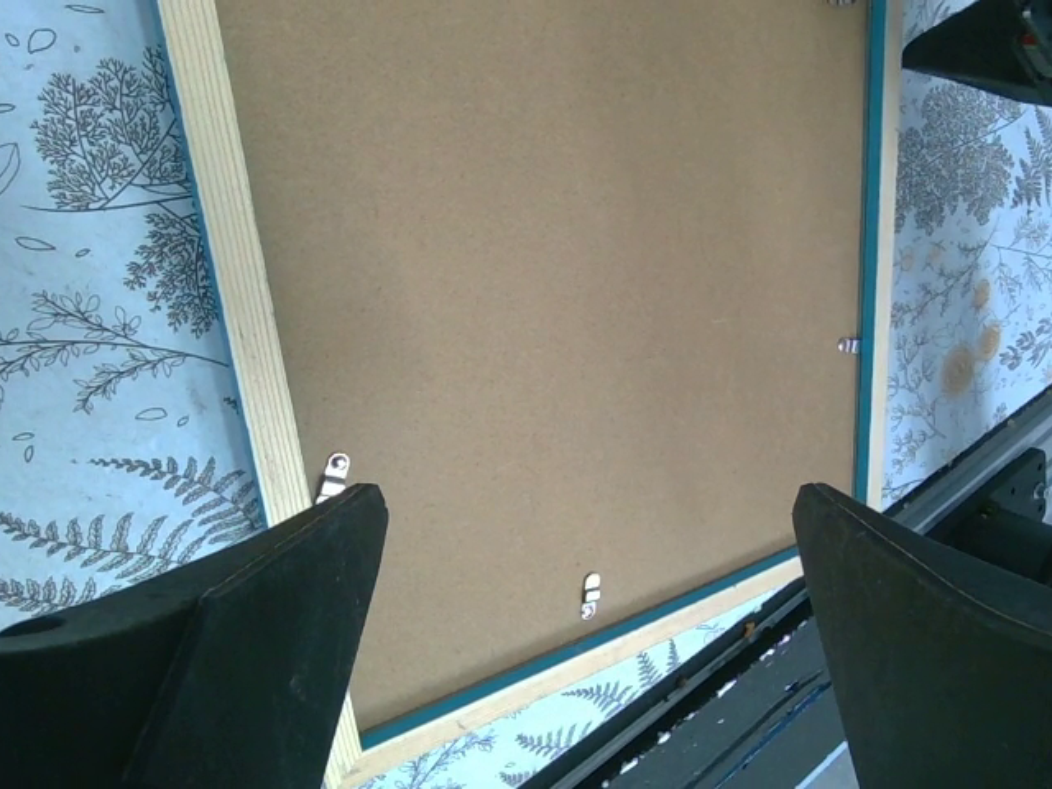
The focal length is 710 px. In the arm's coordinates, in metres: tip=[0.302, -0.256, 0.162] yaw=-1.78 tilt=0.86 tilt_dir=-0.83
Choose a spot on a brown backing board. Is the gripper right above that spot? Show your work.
Brown backing board: at (554, 171)
Going straight down, the gripper lands at: (379, 384)
Offset right in the picture ≈ 0.077 m
Offset up in the picture ≈ 0.082 m
Picture right, in the arm's axes = (cos(yaw), sin(yaw)) = (cos(-1.78), sin(-1.78)) = (-0.208, -0.978)
Picture up, in the arm's axes = (-sin(yaw), cos(yaw)) = (0.978, -0.208)
Move = offset right × picture right + offset up × picture up = 0.077 × (-0.208, -0.978) + 0.082 × (0.978, -0.208) = (0.064, -0.092) m
Goal = tip + move = (0.302, -0.256) + (0.064, -0.092) = (0.366, -0.348) m
Distance to move = √(0.064² + (-0.092)²) = 0.112 m
Lined up (within 0.02 m)? 0.112 ≥ 0.02, so no
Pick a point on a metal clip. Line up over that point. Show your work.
Metal clip: at (336, 469)
Going straight down, the gripper lands at: (379, 384)
Offset right in the picture ≈ -0.018 m
Offset up in the picture ≈ -0.030 m
Picture right, in the arm's axes = (cos(yaw), sin(yaw)) = (cos(-1.78), sin(-1.78)) = (-0.208, -0.978)
Picture up, in the arm's axes = (-sin(yaw), cos(yaw)) = (0.978, -0.208)
Move = offset right × picture right + offset up × picture up = -0.018 × (-0.208, -0.978) + (-0.030) × (0.978, -0.208) = (-0.026, 0.024) m
Goal = tip + move = (0.302, -0.256) + (-0.026, 0.024) = (0.276, -0.232) m
Distance to move = √((-0.026)² + 0.024²) = 0.035 m
Lined up to begin with (within 0.02 m)? 0.035 ≥ 0.02, so no
